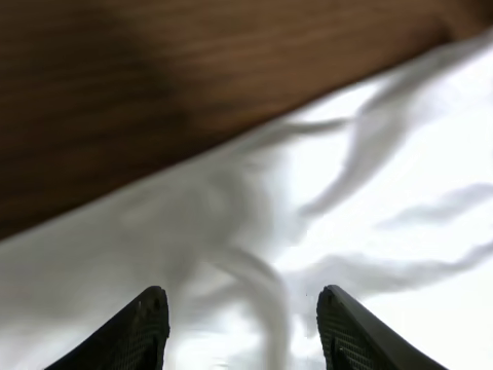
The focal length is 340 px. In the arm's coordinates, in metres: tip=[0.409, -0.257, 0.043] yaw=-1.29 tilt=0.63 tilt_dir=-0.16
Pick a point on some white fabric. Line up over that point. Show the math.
White fabric: pixel (351, 199)
Where the gripper would land: (207, 276)
Error right in the picture ≈ 0.068 m
Error up in the picture ≈ 0.033 m
Picture right, in the arm's axes = (cos(yaw), sin(yaw)) = (cos(-1.29), sin(-1.29)) = (0.277, -0.961)
Picture up, in the arm's axes = (-sin(yaw), cos(yaw)) = (0.961, 0.277)
Move = error right × picture right + error up × picture up = 0.068 × (0.277, -0.961) + 0.033 × (0.961, 0.277) = (0.051, -0.056) m
Goal = tip + move = (0.409, -0.257) + (0.051, -0.056) = (0.460, -0.313) m
Length of the move = √(0.051² + (-0.056)²) = 0.076 m
Lined up already (within 0.02 m)? 0.076 ≥ 0.02, so no
